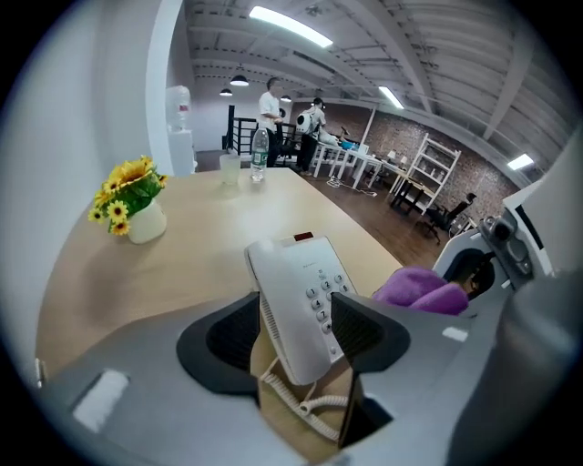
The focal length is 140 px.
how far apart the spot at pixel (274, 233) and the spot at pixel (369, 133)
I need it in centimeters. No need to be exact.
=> approx. 558cm
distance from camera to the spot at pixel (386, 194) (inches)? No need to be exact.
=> approx. 140in
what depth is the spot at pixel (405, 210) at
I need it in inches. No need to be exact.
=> approx. 120in
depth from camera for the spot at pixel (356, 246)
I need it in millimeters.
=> approx. 371mm
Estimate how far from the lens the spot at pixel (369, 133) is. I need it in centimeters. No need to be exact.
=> approx. 387cm
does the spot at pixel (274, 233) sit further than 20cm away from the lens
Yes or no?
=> yes
